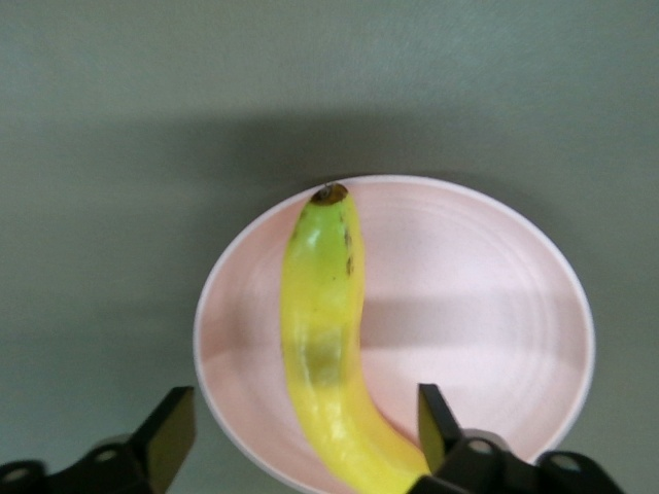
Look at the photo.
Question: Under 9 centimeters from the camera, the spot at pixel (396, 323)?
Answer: no

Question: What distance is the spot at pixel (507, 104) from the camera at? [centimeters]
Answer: 17.9 centimeters

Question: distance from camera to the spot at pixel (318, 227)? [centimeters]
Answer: 16.7 centimeters

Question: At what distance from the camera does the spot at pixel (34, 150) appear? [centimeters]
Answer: 20.7 centimeters

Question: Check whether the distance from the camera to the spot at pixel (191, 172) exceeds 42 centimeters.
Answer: no

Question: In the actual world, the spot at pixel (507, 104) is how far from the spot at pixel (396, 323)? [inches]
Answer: 4.8 inches

